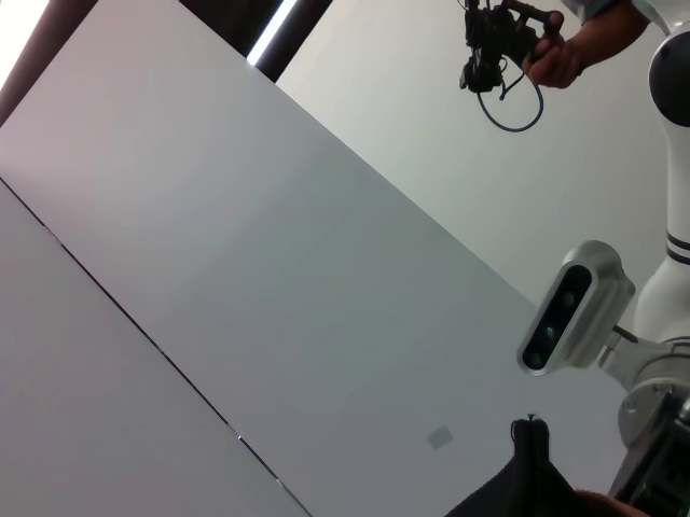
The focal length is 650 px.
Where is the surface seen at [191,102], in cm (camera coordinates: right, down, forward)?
(-23.8, -26.0, 107.4)

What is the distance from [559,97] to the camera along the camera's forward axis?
6.382ft

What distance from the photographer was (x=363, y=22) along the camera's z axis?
2.167m

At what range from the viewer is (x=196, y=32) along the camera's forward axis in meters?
1.090

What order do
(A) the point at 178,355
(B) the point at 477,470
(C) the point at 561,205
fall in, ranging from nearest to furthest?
(B) the point at 477,470 → (A) the point at 178,355 → (C) the point at 561,205

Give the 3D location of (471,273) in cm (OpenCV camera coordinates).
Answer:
(18.6, 1.5, 91.4)

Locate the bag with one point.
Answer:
[528, 478]

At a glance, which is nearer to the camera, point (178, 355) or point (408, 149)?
point (178, 355)

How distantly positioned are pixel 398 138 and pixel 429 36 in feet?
1.116

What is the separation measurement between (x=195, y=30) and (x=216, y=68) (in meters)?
0.079

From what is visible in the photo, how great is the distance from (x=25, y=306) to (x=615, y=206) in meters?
1.541

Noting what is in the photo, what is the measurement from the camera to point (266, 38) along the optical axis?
2.538 m

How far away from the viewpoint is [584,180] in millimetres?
1890

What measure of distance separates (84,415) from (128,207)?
0.386 metres

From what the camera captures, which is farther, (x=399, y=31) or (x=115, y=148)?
(x=399, y=31)

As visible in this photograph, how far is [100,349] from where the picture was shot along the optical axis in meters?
0.961

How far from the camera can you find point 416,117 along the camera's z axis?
2069 millimetres

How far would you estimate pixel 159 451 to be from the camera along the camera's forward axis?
0.838 m
